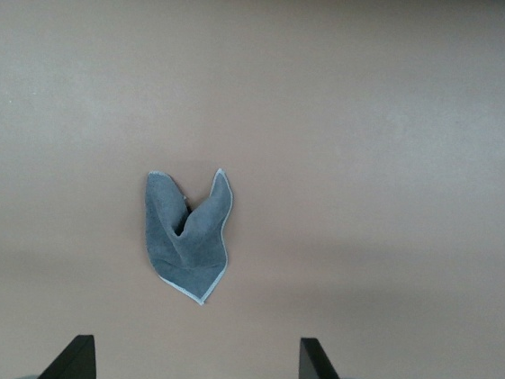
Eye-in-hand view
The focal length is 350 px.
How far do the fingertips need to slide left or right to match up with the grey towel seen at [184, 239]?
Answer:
left 3.9 cm
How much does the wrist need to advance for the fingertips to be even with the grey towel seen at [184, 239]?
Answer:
~30.5 cm
